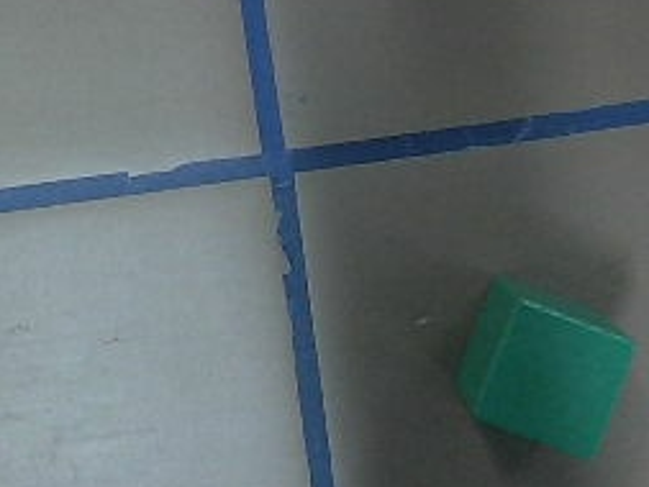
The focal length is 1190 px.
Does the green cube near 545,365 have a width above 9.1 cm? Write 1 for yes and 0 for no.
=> 0
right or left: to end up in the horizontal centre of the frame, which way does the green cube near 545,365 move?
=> Left.
